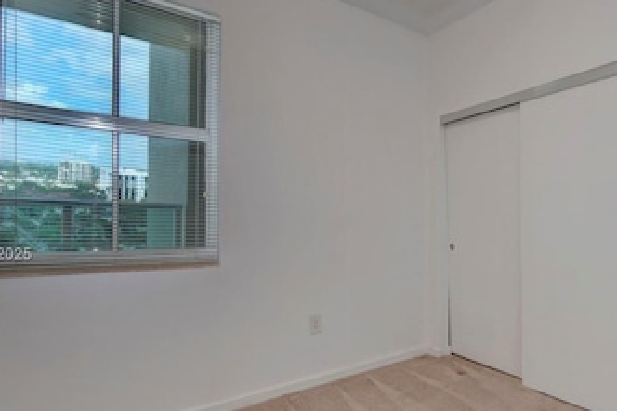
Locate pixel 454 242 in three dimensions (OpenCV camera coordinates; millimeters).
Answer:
(1228, 316, 3139)

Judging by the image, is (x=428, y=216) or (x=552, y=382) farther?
(x=428, y=216)

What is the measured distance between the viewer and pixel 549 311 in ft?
7.37

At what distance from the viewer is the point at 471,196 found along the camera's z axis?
3.00 meters

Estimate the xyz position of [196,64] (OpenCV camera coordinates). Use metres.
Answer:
(-0.58, -0.77, 2.63)

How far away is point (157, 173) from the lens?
247 centimetres

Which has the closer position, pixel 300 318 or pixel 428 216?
pixel 300 318

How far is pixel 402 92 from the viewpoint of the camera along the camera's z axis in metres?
3.31

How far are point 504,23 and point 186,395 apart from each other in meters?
3.09

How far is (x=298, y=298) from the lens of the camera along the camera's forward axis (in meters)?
2.72

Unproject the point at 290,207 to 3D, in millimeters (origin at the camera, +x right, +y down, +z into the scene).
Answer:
(-66, 37, 2755)

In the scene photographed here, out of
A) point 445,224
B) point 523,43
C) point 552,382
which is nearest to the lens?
point 552,382

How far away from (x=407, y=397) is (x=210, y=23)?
2.54 m

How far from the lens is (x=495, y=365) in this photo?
2.68 m

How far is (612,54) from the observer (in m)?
2.00

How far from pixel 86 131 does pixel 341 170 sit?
1460mm

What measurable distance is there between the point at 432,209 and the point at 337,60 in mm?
1346

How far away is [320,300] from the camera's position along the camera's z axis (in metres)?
2.80

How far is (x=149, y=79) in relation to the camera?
8.23 feet

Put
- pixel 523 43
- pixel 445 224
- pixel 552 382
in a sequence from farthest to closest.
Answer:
pixel 445 224, pixel 523 43, pixel 552 382

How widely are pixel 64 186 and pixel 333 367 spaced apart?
6.17 feet

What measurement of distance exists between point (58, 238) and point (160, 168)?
0.59 m

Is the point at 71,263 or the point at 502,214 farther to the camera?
the point at 502,214
